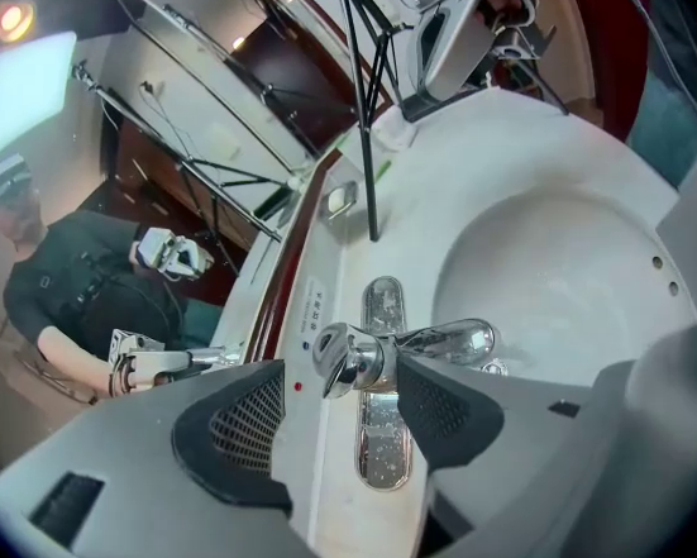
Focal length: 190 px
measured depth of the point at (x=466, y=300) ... 8.6 in
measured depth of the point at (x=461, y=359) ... 4.7 in
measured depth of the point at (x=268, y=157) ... 25.9 in
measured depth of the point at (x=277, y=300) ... 9.1 in
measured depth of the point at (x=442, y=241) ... 10.6 in
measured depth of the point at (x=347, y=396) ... 9.1 in
